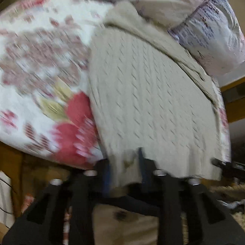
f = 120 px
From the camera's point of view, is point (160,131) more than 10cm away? Yes
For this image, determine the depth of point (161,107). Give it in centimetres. 16.0cm
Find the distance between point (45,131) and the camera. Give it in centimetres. 9.3cm
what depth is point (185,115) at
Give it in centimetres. 18.7cm
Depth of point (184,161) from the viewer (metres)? 0.159m
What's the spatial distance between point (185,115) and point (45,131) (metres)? 0.213m
